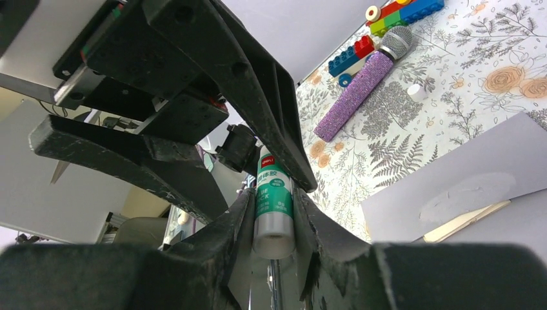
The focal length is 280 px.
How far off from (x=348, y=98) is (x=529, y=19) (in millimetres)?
256

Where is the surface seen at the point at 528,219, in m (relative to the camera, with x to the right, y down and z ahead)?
(0.239, 0.058, 0.261)

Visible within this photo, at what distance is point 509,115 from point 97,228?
2.516 meters

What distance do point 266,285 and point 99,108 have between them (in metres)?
0.416

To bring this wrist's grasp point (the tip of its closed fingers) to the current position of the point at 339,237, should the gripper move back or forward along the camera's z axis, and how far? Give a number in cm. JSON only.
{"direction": "back", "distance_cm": 6.9}

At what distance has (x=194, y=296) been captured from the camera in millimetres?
52

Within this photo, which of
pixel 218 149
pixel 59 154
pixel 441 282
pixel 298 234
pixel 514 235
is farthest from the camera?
pixel 218 149

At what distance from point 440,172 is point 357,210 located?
12.4cm

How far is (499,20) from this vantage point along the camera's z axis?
38.7 cm

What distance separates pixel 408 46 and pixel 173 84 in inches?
18.07

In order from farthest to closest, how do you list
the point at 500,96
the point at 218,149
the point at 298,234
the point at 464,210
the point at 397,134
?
the point at 218,149
the point at 397,134
the point at 500,96
the point at 464,210
the point at 298,234

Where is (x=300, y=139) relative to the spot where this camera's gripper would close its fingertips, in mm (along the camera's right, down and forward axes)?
(16, -30, 25)

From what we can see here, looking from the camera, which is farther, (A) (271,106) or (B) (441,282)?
(A) (271,106)

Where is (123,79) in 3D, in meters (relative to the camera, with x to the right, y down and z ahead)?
(-0.072, -0.037, 0.131)

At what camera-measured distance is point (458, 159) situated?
336 millimetres

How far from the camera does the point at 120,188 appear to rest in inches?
91.91

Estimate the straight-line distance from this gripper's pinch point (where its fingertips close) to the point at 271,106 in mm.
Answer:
50

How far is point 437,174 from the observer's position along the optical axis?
34.8cm

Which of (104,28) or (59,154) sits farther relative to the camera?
(59,154)

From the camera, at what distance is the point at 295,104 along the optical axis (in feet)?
0.592

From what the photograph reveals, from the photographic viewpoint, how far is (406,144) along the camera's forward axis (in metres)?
0.405

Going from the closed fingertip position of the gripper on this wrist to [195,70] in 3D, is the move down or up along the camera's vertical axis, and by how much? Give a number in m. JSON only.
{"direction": "up", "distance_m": 0.063}

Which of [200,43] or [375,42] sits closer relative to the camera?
[200,43]

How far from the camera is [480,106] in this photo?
348mm

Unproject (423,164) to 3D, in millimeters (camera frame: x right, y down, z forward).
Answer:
(196, 8, 369)

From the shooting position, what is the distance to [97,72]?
0.407 feet

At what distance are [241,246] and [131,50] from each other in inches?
3.80
